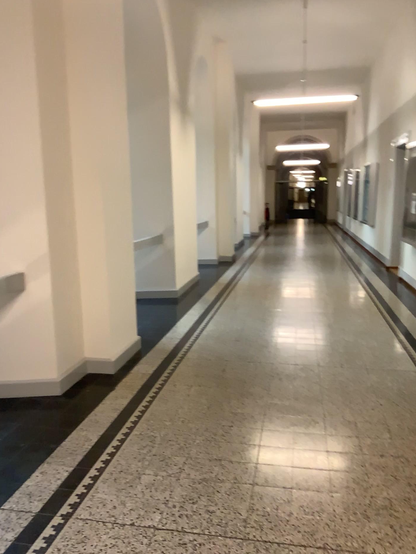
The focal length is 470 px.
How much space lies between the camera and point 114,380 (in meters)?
3.93

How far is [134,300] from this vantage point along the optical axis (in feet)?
15.4

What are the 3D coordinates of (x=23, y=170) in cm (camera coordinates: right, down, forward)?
(-131, -76, 337)

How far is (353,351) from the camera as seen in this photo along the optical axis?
4.47 metres

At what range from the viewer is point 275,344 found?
468 cm

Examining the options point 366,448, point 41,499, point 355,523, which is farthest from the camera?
point 366,448

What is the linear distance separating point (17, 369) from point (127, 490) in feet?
5.26

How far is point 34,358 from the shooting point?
363 cm

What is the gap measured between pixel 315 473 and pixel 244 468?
382mm

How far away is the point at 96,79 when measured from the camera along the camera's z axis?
3.73m

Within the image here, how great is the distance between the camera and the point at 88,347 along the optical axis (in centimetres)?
403

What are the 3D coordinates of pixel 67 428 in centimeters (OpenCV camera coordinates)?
(-92, 100, 312)

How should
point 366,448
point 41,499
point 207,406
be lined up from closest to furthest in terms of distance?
point 41,499, point 366,448, point 207,406

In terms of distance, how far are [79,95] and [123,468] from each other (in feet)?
8.91

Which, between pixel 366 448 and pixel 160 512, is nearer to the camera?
pixel 160 512

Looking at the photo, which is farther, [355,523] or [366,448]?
[366,448]

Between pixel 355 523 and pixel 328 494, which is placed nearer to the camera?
pixel 355 523

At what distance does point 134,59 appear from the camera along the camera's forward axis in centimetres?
493

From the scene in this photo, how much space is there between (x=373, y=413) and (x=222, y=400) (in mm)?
1055

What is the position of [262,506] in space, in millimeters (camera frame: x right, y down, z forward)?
(265, 1115, 2303)

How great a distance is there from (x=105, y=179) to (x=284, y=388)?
2225 millimetres

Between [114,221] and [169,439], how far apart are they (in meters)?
2.00

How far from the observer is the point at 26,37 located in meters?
3.28
